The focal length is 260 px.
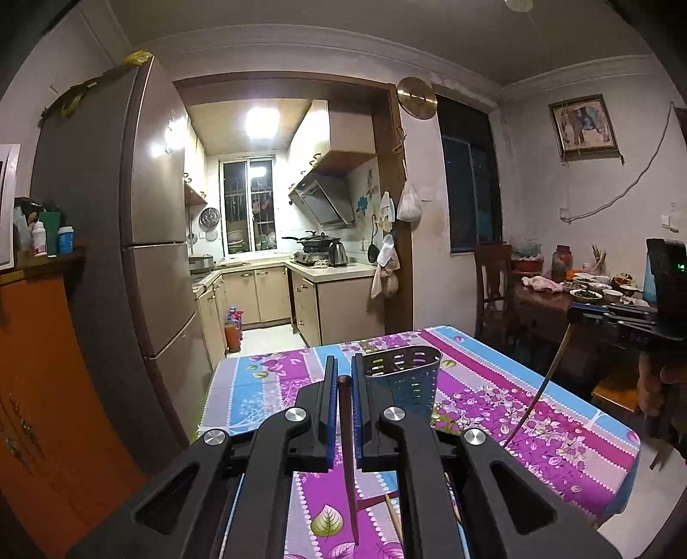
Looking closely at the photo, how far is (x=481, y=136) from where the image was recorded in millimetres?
1892

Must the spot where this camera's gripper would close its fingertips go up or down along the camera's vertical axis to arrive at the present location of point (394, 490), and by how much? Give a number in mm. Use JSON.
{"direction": "down", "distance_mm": 245}

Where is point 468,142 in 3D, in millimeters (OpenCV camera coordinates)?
(1095, -1300, 1835)

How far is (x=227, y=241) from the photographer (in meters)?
3.33

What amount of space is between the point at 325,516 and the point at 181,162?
1.39 m

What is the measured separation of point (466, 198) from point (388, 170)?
0.72m

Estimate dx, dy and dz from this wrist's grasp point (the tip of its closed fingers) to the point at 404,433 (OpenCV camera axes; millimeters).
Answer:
(18, 6, -63)

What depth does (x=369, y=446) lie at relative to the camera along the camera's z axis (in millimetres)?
68

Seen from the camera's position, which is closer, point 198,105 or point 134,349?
point 134,349

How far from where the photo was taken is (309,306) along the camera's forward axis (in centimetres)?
208.8

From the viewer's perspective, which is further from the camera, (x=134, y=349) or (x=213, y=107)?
(x=213, y=107)

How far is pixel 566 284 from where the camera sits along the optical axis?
1098 mm

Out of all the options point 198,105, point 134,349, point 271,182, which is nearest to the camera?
point 134,349

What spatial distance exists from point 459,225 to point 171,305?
6.425 feet

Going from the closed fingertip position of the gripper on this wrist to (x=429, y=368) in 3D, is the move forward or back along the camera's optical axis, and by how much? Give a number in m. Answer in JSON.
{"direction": "forward", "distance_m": 0.252}

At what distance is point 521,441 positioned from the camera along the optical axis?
32.7 centimetres

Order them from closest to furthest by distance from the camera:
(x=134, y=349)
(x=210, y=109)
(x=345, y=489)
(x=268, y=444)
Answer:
(x=268, y=444), (x=345, y=489), (x=134, y=349), (x=210, y=109)

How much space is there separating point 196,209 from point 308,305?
7.220 ft

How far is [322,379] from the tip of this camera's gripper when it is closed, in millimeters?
517

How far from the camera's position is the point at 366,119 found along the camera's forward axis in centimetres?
168.4

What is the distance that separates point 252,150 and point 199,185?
1044 millimetres

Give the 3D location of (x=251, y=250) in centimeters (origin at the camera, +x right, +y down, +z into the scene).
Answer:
(-125.8, -58.6, 347.4)

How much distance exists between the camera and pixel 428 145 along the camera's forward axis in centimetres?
159.0

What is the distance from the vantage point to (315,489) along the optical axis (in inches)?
11.92

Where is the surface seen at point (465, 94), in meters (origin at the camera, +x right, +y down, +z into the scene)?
(1.072, -1.722, 1.630)

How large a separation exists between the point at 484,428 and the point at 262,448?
47.6 centimetres

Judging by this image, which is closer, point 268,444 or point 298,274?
point 268,444
